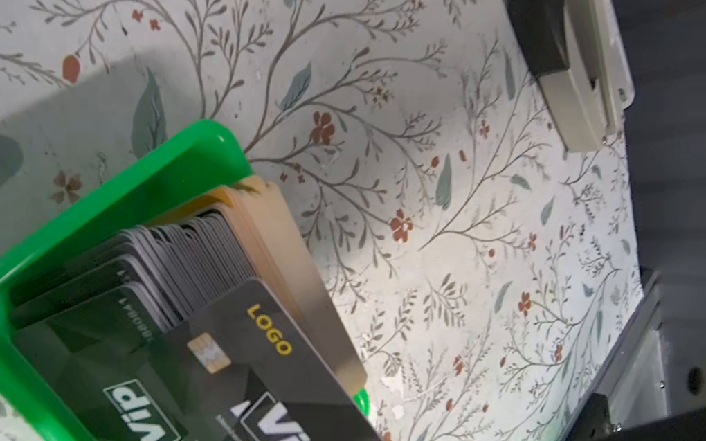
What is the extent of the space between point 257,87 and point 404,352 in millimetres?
163

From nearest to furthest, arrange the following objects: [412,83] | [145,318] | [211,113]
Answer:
[145,318] → [211,113] → [412,83]

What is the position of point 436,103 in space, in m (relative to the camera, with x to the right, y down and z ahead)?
(0.047, -0.065, 0.310)

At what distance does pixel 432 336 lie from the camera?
0.30 m

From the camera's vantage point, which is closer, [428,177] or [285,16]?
[285,16]

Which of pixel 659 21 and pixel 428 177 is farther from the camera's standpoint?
pixel 659 21

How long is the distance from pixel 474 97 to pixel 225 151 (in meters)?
0.23

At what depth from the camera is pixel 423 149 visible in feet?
0.98

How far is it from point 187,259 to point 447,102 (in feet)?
0.75

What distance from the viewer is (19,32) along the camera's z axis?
13.9 centimetres

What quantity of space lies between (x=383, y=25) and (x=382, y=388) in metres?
0.19

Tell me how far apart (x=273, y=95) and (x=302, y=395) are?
5.40 inches

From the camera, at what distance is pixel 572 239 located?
45.8 cm

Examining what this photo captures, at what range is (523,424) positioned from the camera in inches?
15.34

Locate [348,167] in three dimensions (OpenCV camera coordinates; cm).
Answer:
(-0.4, -2.4, 25.0)

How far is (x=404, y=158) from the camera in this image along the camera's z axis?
284 millimetres

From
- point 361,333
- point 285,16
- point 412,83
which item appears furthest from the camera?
point 412,83

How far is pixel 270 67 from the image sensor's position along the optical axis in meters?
0.21

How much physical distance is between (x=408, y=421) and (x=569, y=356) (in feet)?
0.78

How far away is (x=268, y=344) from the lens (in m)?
0.12

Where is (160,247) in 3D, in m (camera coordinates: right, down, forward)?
(-0.054, 0.007, 0.123)

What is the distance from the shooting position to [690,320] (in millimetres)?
645

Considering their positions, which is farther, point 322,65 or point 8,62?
point 322,65
